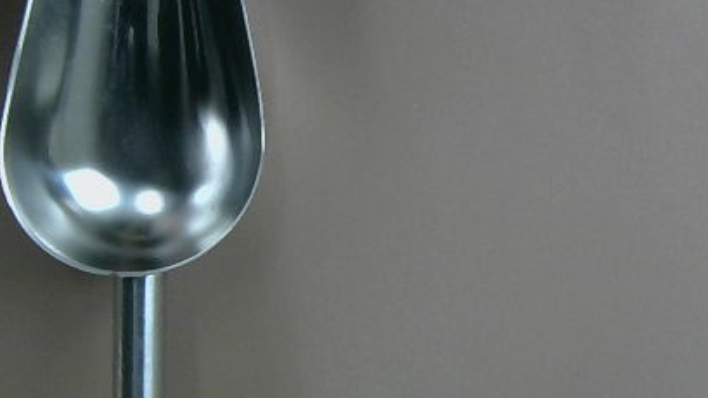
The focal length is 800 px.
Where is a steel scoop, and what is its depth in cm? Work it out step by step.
Pixel: (130, 90)
Opposite edges: (3, 183), (234, 225)
Size in the image = sqrt((234 - 3)^2 + (225 - 183)^2) = 235 px
Physical size: about 8.6 cm
Depth = focal length * physical size / size in the image = 800 * 8.6 / 235 = 29.3 cm
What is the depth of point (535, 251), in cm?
36.9
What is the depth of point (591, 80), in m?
0.360
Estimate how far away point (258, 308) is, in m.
0.359
